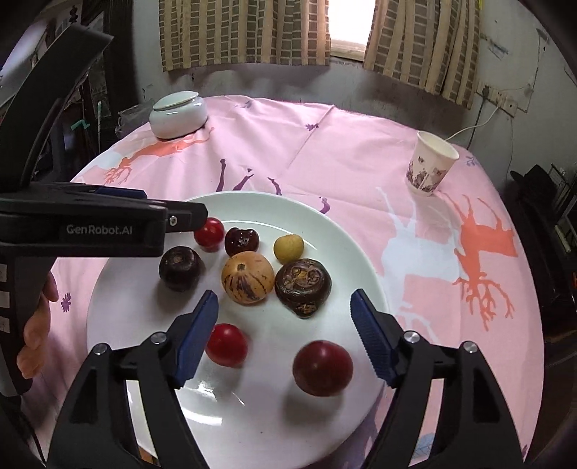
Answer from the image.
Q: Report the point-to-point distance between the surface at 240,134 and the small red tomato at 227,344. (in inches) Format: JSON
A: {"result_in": 15.0}
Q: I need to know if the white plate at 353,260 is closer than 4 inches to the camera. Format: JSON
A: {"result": false}
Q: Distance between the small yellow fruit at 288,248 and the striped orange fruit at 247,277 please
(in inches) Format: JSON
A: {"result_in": 1.9}
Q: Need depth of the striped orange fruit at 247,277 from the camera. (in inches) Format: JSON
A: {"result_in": 6.2}
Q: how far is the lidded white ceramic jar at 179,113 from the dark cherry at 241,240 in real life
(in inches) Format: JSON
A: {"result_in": 14.1}
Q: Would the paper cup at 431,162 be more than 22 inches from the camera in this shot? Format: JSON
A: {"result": false}
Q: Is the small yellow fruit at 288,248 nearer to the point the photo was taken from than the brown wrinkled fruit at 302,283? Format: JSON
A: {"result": false}
